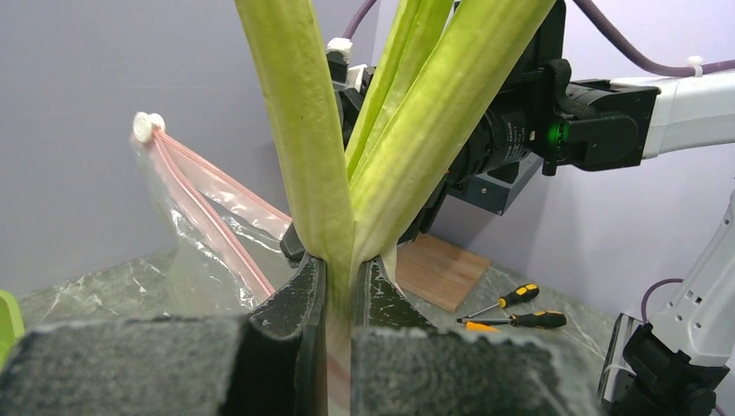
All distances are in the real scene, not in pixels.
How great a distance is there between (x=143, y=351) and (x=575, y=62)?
2.626 feet

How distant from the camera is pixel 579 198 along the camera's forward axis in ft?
2.39

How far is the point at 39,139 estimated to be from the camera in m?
0.49

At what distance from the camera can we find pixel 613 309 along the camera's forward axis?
746 millimetres

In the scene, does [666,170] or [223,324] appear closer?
[223,324]

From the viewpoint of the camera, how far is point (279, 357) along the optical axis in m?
0.04

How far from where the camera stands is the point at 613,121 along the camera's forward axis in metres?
0.26

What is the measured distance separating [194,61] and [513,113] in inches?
21.53

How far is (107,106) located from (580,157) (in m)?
0.61

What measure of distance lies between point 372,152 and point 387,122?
11 millimetres

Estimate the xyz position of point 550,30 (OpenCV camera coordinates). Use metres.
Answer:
(0.121, -0.118, 0.244)

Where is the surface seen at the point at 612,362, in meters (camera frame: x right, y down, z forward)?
(0.403, 0.250, 0.607)

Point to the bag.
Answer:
(199,251)

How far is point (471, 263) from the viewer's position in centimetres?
80.4

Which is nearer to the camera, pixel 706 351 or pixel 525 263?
pixel 706 351

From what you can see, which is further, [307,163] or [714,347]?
[714,347]

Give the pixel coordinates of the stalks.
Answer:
[347,173]

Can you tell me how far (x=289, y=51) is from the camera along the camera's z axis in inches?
3.42

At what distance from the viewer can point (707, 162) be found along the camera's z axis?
1.964 feet
